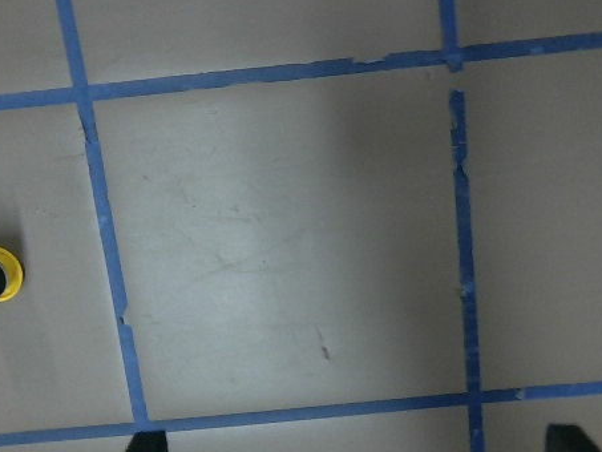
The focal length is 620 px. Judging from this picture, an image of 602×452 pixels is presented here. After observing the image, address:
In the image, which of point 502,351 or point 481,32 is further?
point 502,351

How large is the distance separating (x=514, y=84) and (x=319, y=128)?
12.9 centimetres

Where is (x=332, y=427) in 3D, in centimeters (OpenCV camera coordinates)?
(2.3, 14.7, 45.0)

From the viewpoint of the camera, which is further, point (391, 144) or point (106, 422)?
point (106, 422)

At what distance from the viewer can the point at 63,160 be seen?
0.41m

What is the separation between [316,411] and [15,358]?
21.8 cm

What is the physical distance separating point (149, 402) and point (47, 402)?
7.4cm

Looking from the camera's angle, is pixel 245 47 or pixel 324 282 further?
pixel 324 282

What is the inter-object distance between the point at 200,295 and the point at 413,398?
17.0 centimetres

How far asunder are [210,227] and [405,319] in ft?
0.49

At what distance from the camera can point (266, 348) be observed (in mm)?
437

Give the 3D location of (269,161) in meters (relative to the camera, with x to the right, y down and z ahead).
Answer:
(-0.021, -0.043, 0.407)

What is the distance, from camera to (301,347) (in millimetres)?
437

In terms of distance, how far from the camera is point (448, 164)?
407 millimetres

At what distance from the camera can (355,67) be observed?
0.39 m

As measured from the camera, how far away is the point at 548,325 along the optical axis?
1.418 feet

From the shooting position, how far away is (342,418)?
449 mm

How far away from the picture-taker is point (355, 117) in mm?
401

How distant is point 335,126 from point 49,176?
192 mm

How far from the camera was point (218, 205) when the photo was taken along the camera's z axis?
0.41m

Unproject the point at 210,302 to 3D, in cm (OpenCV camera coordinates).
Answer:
(-6.3, 5.3, 43.0)
